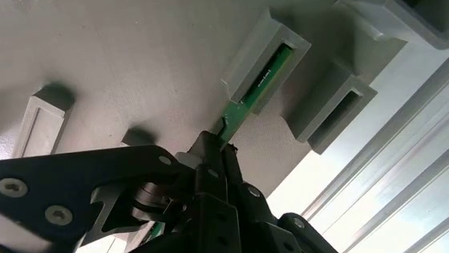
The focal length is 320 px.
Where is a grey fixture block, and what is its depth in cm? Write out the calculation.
Location: (339, 95)
Opposite edges: (302, 141), (355, 76)
Span in pixels = √((355 − 302)² + (141 − 76)²) = 84 px
Real span ≈ 3.4 cm
Depth = focal length × real span / span in pixels = 320 × 3.4 / 84 = 13.0 cm
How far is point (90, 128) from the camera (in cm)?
16.9
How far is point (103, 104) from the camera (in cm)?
16.2
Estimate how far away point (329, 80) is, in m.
0.141
